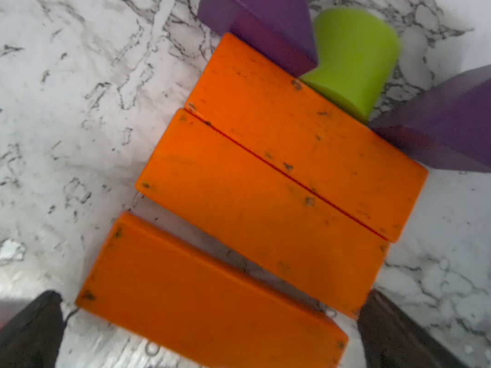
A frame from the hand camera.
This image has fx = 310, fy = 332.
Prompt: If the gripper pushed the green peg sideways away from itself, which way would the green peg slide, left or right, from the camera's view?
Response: right

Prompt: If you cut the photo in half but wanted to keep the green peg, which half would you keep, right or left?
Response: right

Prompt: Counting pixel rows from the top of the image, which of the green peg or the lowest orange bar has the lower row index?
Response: the green peg

